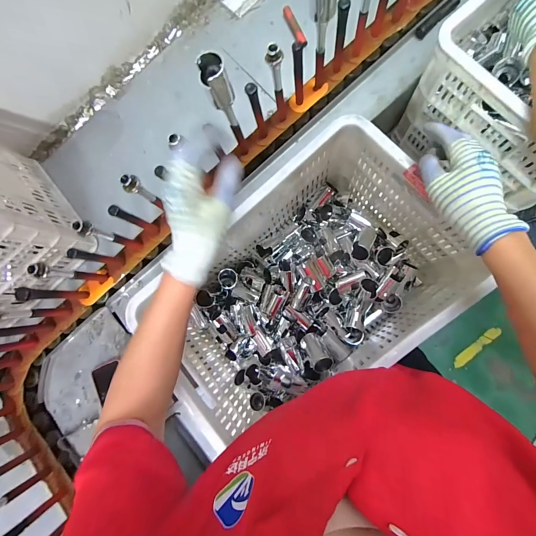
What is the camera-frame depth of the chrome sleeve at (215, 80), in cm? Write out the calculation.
Edge pixels: (205, 52), (225, 108)
Actual size across the line of sight ≈ 8.7 cm
Apparent size = √((225 - 205)² + (108 - 52)²) = 59 px
Focal length ≈ 290 px
Depth = focal length · actual size / apparent size = 290 · 8.7 / 59 = 42.8 cm
